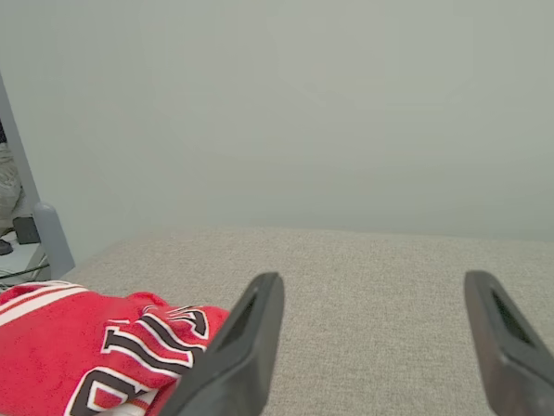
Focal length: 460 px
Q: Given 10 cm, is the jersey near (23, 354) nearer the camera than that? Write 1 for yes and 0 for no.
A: 0
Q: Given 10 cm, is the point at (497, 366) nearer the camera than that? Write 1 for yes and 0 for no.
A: 1
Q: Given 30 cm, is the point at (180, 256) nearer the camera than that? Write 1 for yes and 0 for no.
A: 0
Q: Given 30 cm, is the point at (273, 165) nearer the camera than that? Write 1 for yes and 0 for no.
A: 0
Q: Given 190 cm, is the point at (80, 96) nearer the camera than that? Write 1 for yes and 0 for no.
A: 1
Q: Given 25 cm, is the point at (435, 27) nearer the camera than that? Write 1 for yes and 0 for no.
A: 0
